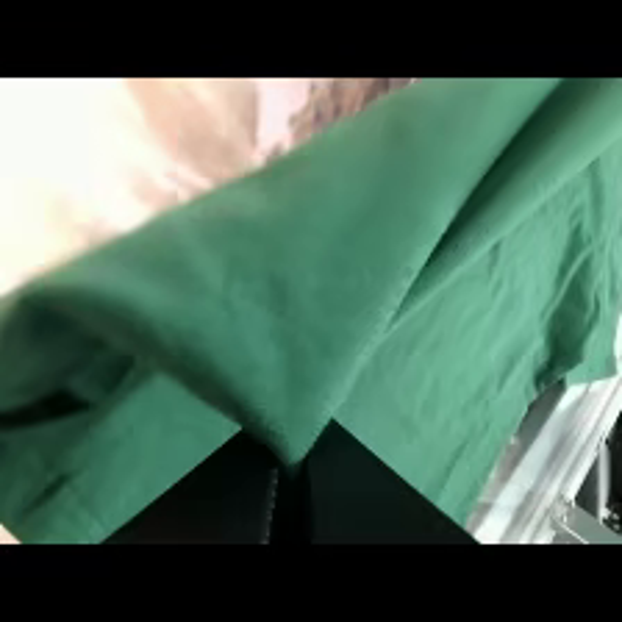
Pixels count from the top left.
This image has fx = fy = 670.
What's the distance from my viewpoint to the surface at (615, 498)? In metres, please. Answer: About 0.761 m
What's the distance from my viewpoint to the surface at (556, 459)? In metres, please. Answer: About 0.638 m
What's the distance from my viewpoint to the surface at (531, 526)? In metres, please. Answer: About 0.617 m
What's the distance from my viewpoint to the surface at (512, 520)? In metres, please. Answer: About 0.584 m
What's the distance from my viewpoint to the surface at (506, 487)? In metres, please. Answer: About 0.565 m
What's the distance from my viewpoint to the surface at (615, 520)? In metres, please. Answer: About 0.789 m
